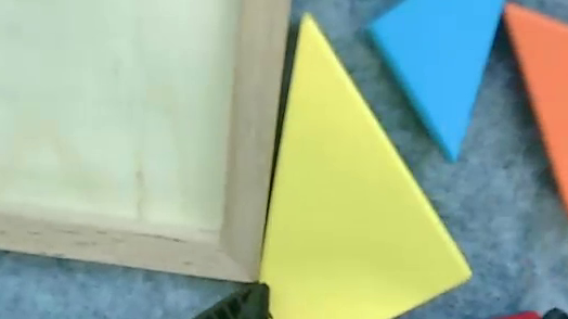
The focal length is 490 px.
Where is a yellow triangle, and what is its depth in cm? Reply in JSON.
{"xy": [359, 249], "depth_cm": 11.0}
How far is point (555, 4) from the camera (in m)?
0.096
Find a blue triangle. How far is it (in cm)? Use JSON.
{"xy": [436, 38], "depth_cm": 9.2}
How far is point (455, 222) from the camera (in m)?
0.114
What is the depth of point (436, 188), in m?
0.111
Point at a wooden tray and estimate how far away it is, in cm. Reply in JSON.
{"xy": [107, 81], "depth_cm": 10.4}
